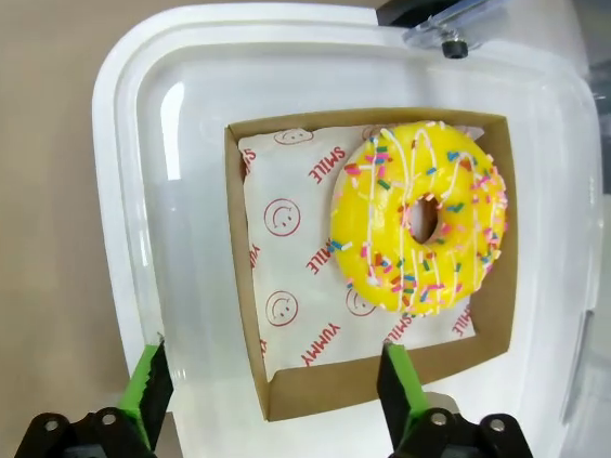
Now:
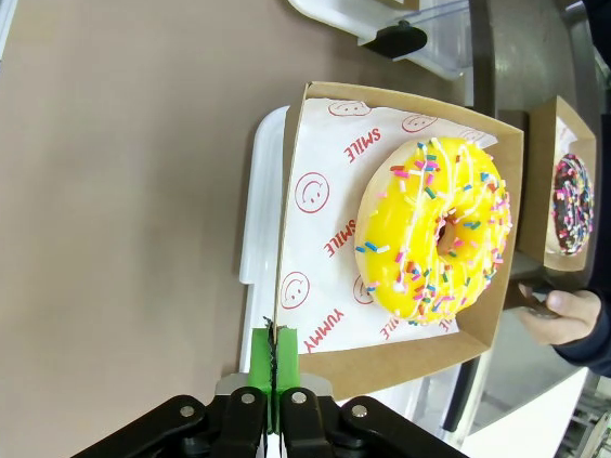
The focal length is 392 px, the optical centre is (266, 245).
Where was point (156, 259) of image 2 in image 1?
[11, 370]
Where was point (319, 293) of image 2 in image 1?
moved
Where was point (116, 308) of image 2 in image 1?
out of view
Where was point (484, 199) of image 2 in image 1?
moved
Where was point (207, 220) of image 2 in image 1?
[69, 293]
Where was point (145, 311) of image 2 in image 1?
hidden
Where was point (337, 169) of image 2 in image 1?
moved
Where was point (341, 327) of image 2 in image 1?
moved
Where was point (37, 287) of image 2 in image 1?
out of view
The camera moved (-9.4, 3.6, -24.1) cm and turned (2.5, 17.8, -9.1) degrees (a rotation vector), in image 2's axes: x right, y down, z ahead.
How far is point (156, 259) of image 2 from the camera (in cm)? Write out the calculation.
Same point in image 1: (11, 370)
Lens distortion: too large to triangulate
Depth by eye ≈ 36.3 cm
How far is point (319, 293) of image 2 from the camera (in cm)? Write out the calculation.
Same point in image 1: it moved, so can't triangulate
Depth by eye ≈ 20.1 cm
